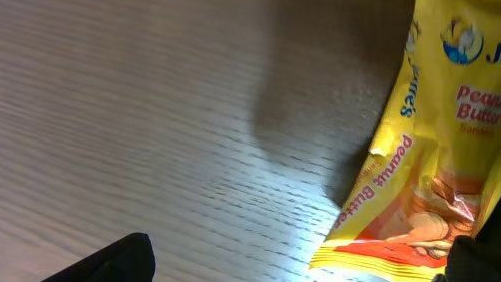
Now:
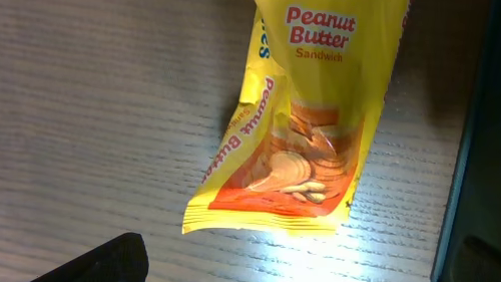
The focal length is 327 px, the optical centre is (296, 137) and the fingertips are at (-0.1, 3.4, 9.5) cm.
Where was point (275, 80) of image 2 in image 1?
[414, 140]
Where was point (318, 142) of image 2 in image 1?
[458, 207]
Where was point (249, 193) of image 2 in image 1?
[379, 242]
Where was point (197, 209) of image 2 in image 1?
[325, 250]
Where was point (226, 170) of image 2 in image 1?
[362, 218]
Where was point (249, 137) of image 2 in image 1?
[383, 190]
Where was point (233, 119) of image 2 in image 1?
[365, 169]
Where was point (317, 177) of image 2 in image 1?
[450, 238]
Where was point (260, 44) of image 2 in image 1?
[402, 104]
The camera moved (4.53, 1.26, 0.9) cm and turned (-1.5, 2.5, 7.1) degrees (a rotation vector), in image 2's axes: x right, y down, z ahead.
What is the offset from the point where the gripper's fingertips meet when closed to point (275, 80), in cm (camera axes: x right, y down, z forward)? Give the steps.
Same point in image 1: (414, 140)
Lens distortion: small
With the camera's turn undone = (414, 140) rotated by (1.5, -2.5, -7.1) degrees = (397, 118)
Disparity in x = 397 − 275 = 122 px
Pixels from centre = 397 − 296 = 101 px
Depth = (focal length × move right − pixels from centre × move ahead) ÷ disparity = (327 × 4.53 − 101 × 0.9) ÷ 122 = (1481.31 − 90.9) ÷ 122 = 1390.41 ÷ 122 = 11.4 cm
Right of the camera = (x − centre x) × depth ÷ focal length = (275 − 296) × 11.4 ÷ 327 = -0.7 cm
Down from the camera = (y − centre y) × depth ÷ focal length = (80 − 137) × 11.4 ÷ 327 = -2.0 cm
From the fingertips = (right, down, depth) − fingertips = (-0.7, -2.0, 11.4) − (-0.1, 3.4, 9.5) = (-0.6, -5.4, 1.9) cm
Between the fingers? no
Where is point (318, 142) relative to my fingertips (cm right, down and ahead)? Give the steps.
Same point in image 1: (458, 207)
Lens distortion: small
With the camera's turn undone = (458, 207) rotated by (1.5, -2.5, -7.1) degrees = (447, 178)
Disparity in x = 447 − 318 = 129 px
Pixels from centre = 447 − 296 = 151 px
Depth = (focal length × move right − pixels from centre × move ahead) ÷ disparity = (327 × 4.53 − 151 × 0.9) ÷ 129 = (1481.31 − 135.9) ÷ 129 = 1345.41 ÷ 129 = 10.4 cm
Right of the camera = (x − centre x) × depth ÷ focal length = (318 − 296) × 10.4 ÷ 327 = 0.7 cm
Down from the camera = (y − centre y) × depth ÷ focal length = (142 − 137) × 10.4 ÷ 327 = 0.2 cm
From the fingertips = (right, down, depth) − fingertips = (0.7, 0.2, 10.4) − (-0.1, 3.4, 9.5) = (0.8, -3.2, 0.9) cm
Between the fingers? no
